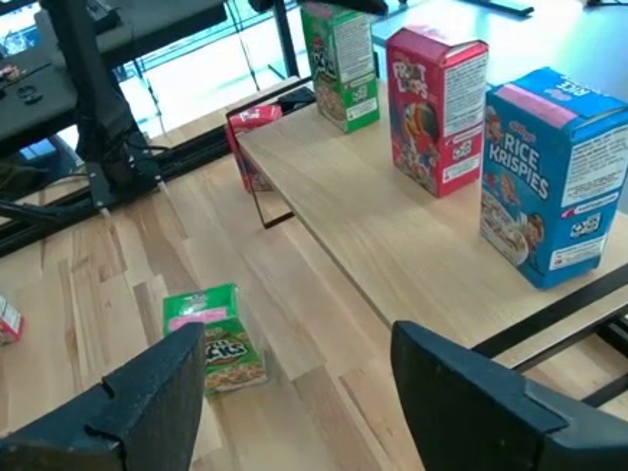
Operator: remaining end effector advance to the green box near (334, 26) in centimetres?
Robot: Approximately 38.7 cm
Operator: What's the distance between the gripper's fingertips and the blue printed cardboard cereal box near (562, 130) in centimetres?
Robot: Approximately 21.3 cm
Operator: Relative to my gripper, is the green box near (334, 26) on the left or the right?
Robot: Right
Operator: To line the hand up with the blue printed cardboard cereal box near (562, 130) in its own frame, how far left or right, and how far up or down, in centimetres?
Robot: Right: 14.6 cm, up: 3.5 cm
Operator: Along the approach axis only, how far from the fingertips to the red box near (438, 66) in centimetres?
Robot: Approximately 25.8 cm
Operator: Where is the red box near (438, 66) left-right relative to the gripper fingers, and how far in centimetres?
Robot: Right: 11.6 cm
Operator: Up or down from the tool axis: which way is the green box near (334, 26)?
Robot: Up
